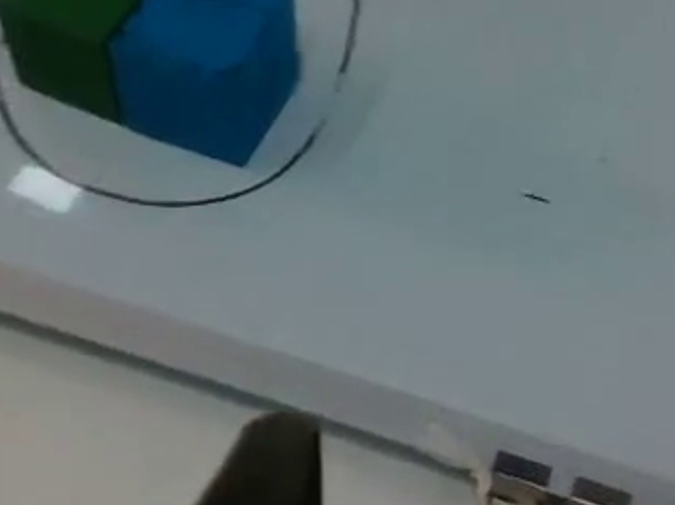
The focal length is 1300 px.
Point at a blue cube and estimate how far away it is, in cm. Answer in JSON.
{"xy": [204, 54], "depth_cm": 45.2}
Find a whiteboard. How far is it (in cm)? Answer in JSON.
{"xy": [562, 238], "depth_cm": 45.9}
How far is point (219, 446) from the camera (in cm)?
41.8
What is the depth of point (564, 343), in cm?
43.2
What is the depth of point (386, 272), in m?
0.452
